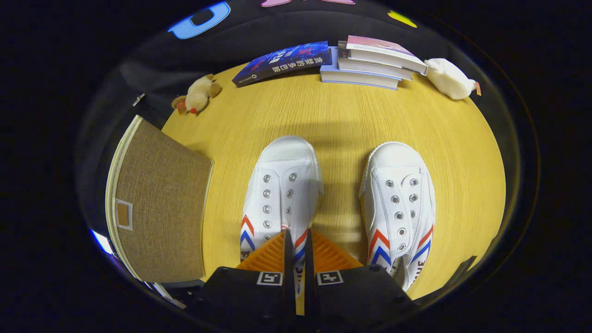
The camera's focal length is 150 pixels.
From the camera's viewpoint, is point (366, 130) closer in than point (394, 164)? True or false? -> False.
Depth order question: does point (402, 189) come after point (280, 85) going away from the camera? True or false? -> False.
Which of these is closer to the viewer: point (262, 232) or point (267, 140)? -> Point (262, 232).
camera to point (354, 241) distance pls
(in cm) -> Approx. 15.3 centimeters.
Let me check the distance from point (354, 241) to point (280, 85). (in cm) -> Approx. 37.0 centimeters.
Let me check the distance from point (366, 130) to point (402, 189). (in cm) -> Approx. 12.2 centimeters.
